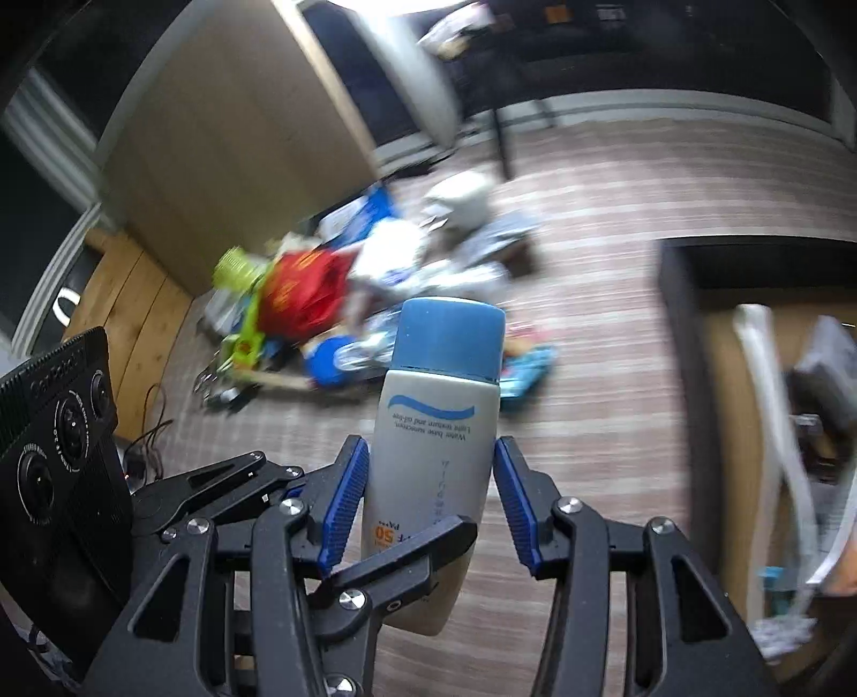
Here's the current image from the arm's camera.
### If the blue cap @ (450,335) were perfectly sharp in this shot, would any blur on the red pouch come from it being in front of the focus or behind the focus?
behind the focus

### From the camera's view, the space between the red pouch and the blue cap @ (450,335) lies on which side of the blue cap @ (450,335), left or right?
left

### To get the blue cap @ (450,335) sharp after focusing on the red pouch, would the focus have to move farther out?
no

### Would taping a card over the right half of the image leave the black box @ (675,321) mostly uncovered?
no

### Suppose a straight sweep across the picture passes the blue cap @ (450,335) and then the red pouch. Does it end on the right or left side?
left

